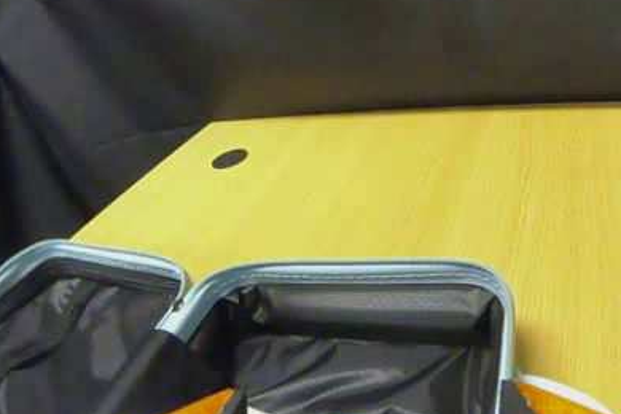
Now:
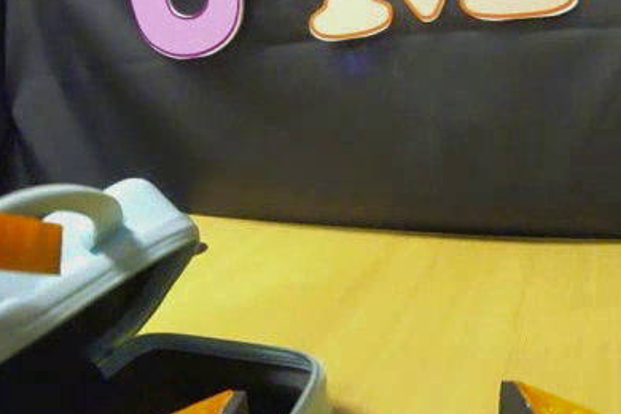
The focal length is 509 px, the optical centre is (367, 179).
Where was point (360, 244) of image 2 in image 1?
[444, 129]
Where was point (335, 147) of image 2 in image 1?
[398, 20]
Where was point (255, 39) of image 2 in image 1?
out of view
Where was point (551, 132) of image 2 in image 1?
out of view
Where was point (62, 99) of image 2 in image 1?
[50, 18]
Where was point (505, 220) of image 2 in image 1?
[598, 90]
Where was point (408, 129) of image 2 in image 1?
out of view
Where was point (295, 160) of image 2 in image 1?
[350, 41]
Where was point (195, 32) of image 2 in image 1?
out of view
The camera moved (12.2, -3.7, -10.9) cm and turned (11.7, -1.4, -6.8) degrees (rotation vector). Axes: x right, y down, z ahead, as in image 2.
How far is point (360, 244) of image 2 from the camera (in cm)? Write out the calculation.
Match in image 1: (444, 129)
Lens distortion: too large to triangulate
Depth ~ 74.0 cm
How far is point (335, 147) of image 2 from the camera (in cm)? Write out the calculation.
Match in image 1: (398, 20)
Lens distortion: too large to triangulate
Depth ~ 75.8 cm
